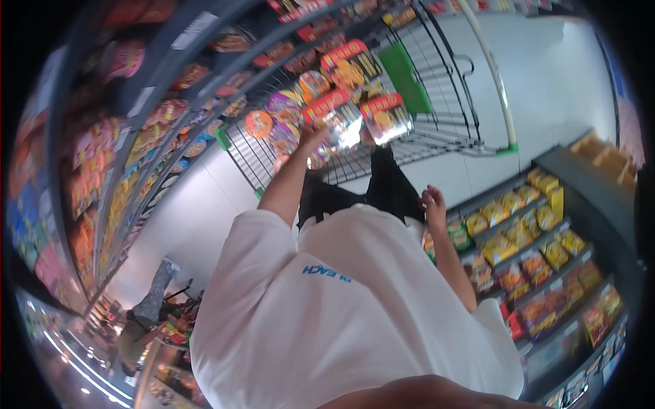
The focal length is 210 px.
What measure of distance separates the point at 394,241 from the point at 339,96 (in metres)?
0.520

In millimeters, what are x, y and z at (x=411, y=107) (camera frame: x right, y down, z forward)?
(293, -389, 632)

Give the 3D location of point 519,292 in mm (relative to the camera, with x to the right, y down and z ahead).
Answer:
(1061, 420, 745)

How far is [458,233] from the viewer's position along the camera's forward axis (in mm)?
1303

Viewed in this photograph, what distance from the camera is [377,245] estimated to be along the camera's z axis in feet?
1.200

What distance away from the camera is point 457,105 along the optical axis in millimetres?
434

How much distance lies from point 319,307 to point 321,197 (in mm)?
1009

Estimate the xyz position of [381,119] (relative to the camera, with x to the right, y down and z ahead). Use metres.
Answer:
(0.192, -0.347, 0.682)

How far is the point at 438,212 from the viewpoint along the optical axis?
530 millimetres

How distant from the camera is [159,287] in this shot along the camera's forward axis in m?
1.520

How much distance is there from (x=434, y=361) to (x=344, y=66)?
0.790 metres

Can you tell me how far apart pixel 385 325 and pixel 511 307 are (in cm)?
109.6

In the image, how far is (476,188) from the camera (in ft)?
4.330

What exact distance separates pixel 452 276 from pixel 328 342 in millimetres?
396

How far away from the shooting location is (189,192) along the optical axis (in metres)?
1.450

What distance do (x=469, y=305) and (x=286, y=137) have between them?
0.812 m

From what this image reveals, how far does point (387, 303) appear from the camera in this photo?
0.823ft

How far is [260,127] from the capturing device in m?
0.730
